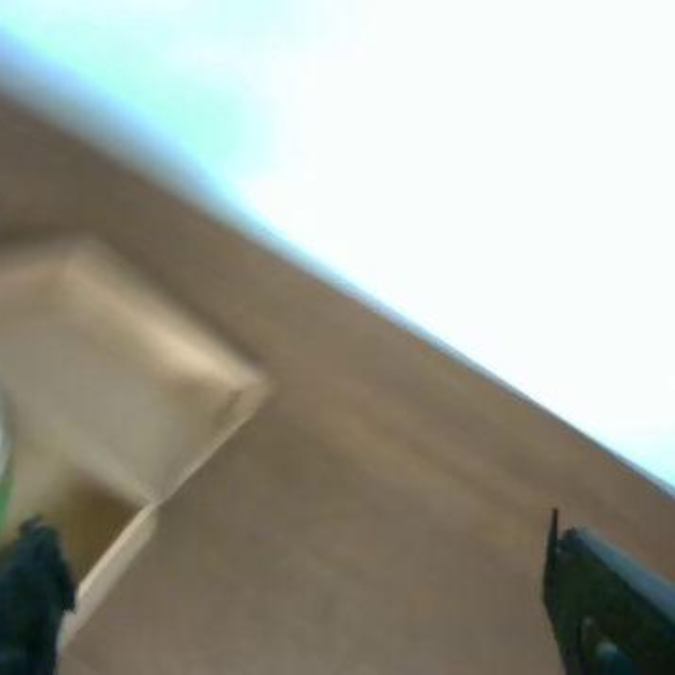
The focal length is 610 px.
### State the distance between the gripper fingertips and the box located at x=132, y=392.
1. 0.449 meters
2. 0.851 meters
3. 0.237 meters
1.

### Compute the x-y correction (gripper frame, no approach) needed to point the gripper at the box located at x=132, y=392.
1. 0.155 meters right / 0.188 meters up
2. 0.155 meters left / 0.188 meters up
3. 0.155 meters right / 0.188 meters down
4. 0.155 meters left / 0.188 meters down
4.

